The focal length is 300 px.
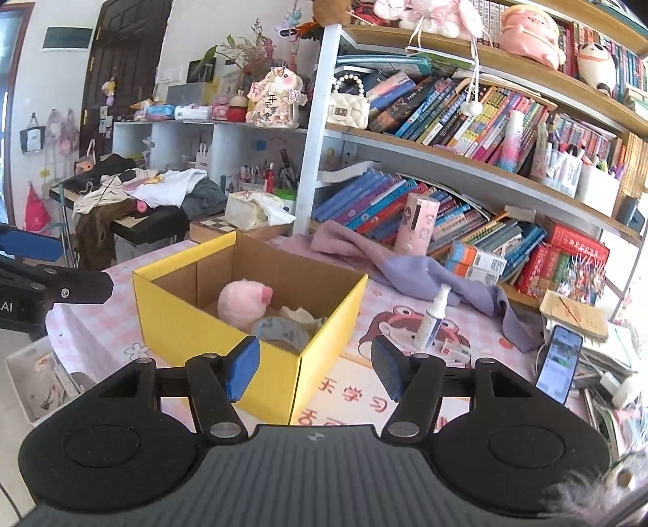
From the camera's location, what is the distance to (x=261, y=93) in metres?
0.731

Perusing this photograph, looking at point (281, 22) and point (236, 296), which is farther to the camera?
point (281, 22)

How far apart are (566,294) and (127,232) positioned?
1179 mm

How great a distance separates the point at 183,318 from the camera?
300 millimetres

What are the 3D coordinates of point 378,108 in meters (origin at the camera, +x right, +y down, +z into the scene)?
(0.171, -0.424, 0.703)

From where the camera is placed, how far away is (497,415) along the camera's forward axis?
52 millimetres

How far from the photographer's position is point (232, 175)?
106.1 cm

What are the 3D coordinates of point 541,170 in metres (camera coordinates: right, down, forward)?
(0.524, -0.227, 0.520)

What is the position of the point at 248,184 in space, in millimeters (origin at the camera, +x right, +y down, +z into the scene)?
(-229, -306, 1033)

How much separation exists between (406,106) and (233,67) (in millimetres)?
828

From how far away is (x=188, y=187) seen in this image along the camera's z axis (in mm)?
835

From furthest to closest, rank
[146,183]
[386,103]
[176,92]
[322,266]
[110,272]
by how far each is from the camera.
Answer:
1. [176,92]
2. [146,183]
3. [386,103]
4. [110,272]
5. [322,266]

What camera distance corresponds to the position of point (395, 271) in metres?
0.637

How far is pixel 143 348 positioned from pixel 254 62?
0.965m

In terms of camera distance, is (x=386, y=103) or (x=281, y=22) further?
(x=281, y=22)

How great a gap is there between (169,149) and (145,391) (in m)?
1.403

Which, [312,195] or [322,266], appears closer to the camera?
[322,266]

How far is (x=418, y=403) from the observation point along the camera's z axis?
0.066 meters

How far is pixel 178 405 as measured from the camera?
0.301 metres

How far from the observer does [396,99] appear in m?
0.676

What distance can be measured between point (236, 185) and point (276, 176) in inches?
6.32

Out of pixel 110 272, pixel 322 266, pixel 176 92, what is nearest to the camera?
pixel 322 266

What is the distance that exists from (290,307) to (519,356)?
1.509 feet
